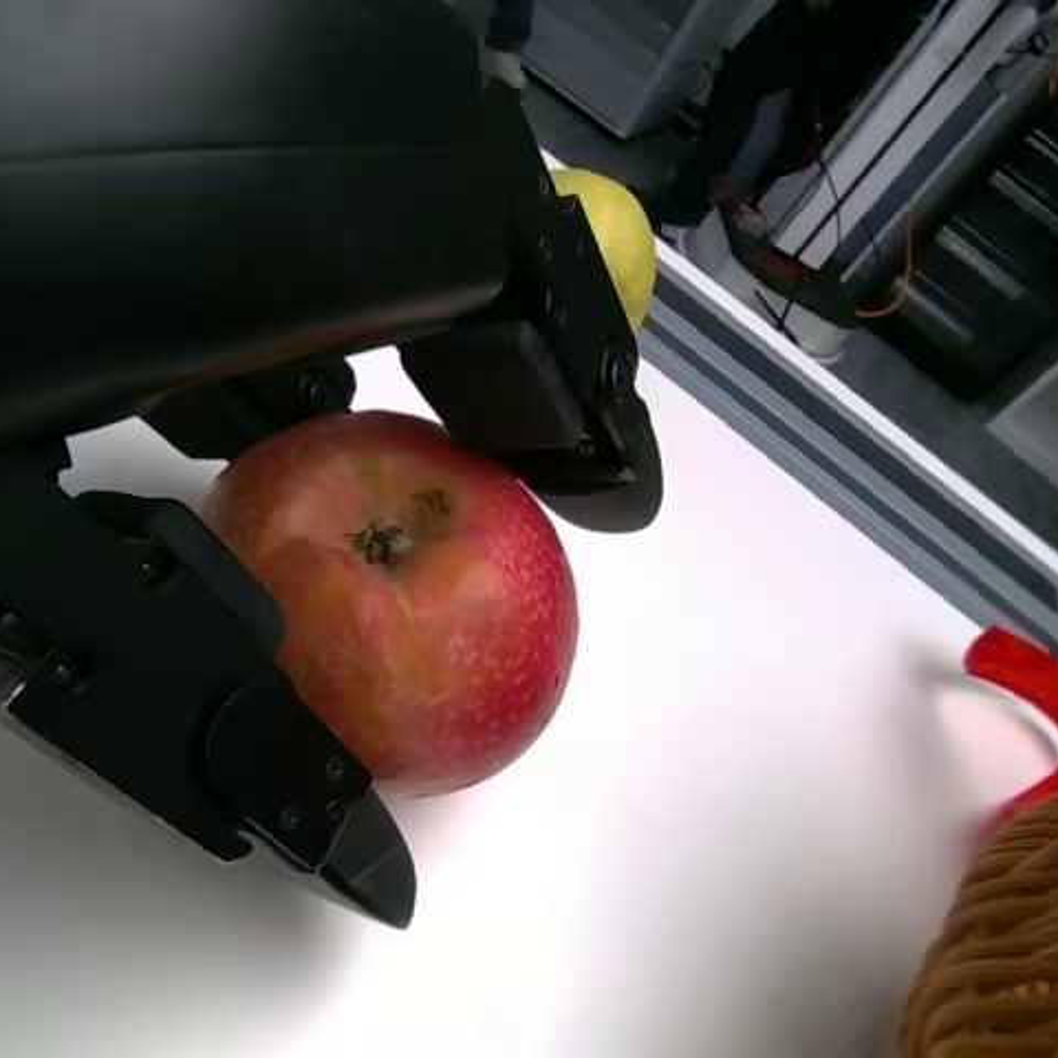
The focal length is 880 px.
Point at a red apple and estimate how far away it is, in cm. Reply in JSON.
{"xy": [408, 587], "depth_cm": 12.6}
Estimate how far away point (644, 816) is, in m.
0.21
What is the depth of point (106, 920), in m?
0.14
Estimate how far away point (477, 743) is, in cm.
12.9
